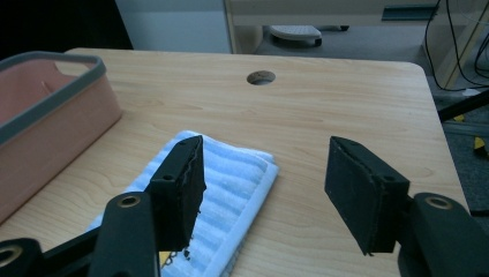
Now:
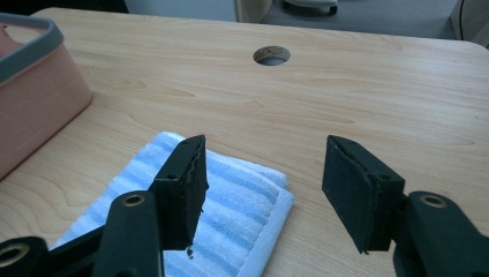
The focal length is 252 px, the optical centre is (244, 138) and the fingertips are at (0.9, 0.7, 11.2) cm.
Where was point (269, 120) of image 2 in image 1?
[260, 123]
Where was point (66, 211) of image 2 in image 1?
[112, 190]
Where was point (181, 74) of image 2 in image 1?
[191, 94]
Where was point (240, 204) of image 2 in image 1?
[241, 173]
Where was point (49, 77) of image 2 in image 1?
[95, 97]
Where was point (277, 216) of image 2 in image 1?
[267, 179]
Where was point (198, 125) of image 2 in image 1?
[207, 128]
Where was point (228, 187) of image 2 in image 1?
[232, 163]
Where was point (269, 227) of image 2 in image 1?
[262, 185]
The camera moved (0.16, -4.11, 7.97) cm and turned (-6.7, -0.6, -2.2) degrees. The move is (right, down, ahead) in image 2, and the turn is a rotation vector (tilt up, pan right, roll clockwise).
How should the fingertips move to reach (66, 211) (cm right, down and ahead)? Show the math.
Same point in image 1: (112, 190)
Lens distortion: small
Without the rotation = (112, 190) rotated by (6.7, 0.6, 2.2) degrees = (116, 155)
Disparity in y = 155 - 211 = -56 px
Pixels from centre = 155 - 138 = 17 px
Depth = (focal length * move down - pixels from centre * move ahead) / disparity = (252 * (-4.11) - 17 * 7.97) / (-56) = (-1035.72 - 135.49) / (-56) = -1171.21 / (-56) = 20.9 cm
Right of the camera: about -15.0 cm
Down from the camera: about 6.1 cm
Offset = (right, down, depth) - fingertips = (-15.0, 6.1, 20.9) - (0.9, 0.7, 11.2) = (-15.9, 5.4, 9.7) cm
Between the fingers? no
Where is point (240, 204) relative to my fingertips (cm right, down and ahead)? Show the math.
Same point in image 1: (241, 173)
Lens distortion: small
Without the rotation = (241, 173) rotated by (6.7, 0.6, 2.2) degrees = (243, 143)
Disparity in y = 143 - 204 = -61 px
Pixels from centre = 143 - 138 = 5 px
Depth = (focal length * move down - pixels from centre * move ahead) / disparity = (252 * (-4.11) - 5 * 7.97) / (-61) = (-1035.72 - 39.85) / (-61) = -1075.57 / (-61) = 17.6 cm
Right of the camera = (x - centre x) * depth / focal length = (240 - 244) * 17.6 / 252 = -0.3 cm
Down from the camera = (y - centre y) * depth / focal length = (204 - 138) * 17.6 / 252 = 4.6 cm
Offset = (right, down, depth) - fingertips = (-0.3, 4.6, 17.6) - (0.9, 0.7, 11.2) = (-1.2, 3.9, 6.4) cm
Between the fingers? no
